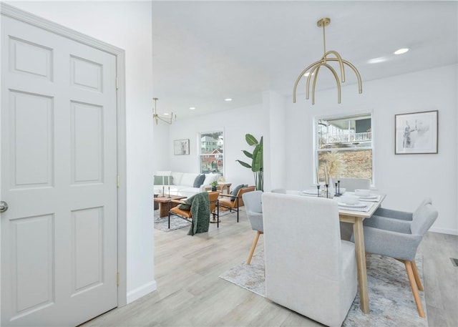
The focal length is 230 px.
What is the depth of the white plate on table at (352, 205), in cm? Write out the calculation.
Edge pixels: (338, 205), (367, 206)
Actual span ≈ 25.6 cm
Span in pixels = √((367 − 338)² + (206 − 205)²) = 29 px
Depth = focal length × actual span / span in pixels = 230 × 25.6 / 29 = 203.0 cm
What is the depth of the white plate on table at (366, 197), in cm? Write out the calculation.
Edge pixels: (357, 196), (378, 197)
Actual span ≈ 22.7 cm
Span in pixels = √((378 − 357)² + (197 − 196)²) = 21 px
Depth = focal length × actual span / span in pixels = 230 × 22.7 / 21 = 248.6 cm
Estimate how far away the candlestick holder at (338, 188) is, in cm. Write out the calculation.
Edge pixels: (337, 180), (339, 196)
Actual span ≈ 19.8 cm
Span in pixels = √((339 − 337)² + (196 − 180)²) = 16 px
Depth = focal length × actual span / span in pixels = 230 × 19.8 / 16 = 284.6 cm
